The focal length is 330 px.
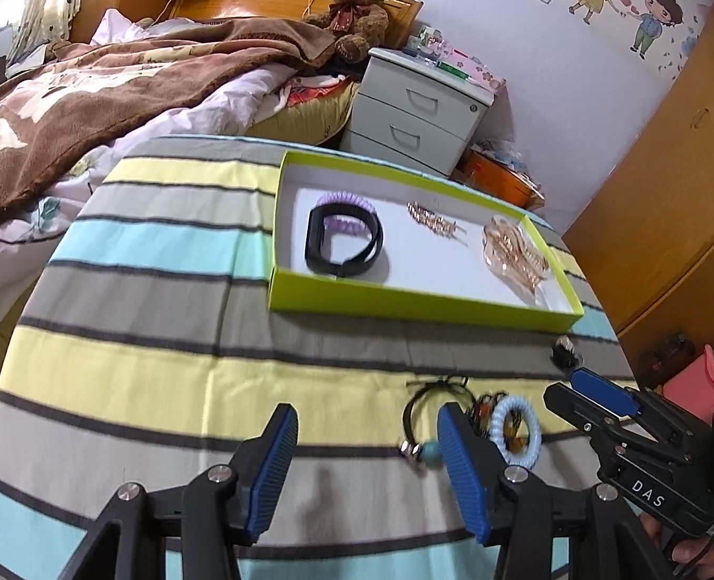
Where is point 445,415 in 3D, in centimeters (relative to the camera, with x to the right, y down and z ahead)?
(3.2, 4.5, 10.7)

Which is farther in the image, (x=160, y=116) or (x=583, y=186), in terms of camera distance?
(x=583, y=186)

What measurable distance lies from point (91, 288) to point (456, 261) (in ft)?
0.95

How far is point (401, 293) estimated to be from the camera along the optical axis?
19.0 centimetres

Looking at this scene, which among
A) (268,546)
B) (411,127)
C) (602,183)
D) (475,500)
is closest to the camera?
(475,500)

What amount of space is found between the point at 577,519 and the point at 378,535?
0.345ft

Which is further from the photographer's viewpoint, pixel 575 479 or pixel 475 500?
pixel 575 479

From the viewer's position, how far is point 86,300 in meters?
0.15

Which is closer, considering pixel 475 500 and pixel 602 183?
pixel 475 500

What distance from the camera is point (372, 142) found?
101.1 centimetres

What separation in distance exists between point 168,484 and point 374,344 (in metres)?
0.14

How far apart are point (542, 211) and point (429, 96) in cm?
83.6

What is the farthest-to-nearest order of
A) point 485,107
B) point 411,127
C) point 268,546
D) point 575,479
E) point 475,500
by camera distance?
point 411,127 > point 485,107 > point 575,479 > point 268,546 > point 475,500

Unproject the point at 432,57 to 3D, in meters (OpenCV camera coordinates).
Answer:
(0.254, -0.831, 0.910)

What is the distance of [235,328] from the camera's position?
0.577 feet

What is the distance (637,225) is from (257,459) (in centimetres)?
114.9

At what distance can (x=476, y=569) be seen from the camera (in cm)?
11.9

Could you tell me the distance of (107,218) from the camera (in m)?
0.20

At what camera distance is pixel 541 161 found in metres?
1.20

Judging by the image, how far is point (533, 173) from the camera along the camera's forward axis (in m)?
1.24

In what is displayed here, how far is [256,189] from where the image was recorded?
0.872 feet

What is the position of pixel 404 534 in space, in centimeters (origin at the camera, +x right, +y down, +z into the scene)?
(2.3, 12.1, 12.7)

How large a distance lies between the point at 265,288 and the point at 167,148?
0.738 feet
